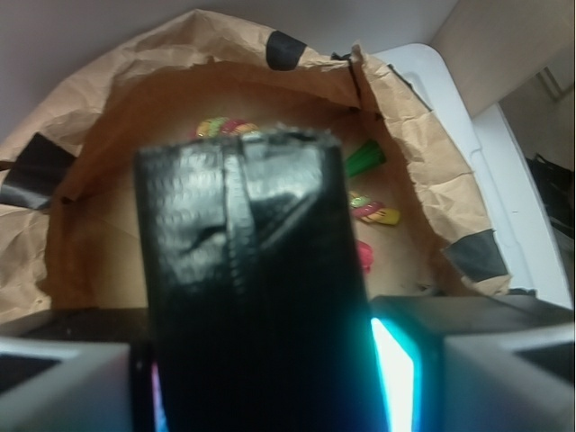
closer to camera: point [532, 272] or point [40, 53]? Point [40, 53]
Locate a brown paper bag with one point. [100, 244]
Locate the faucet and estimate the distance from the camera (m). Not in view
What's the depth of point [458, 160] in this frame? A rough figure will do. About 0.13 m
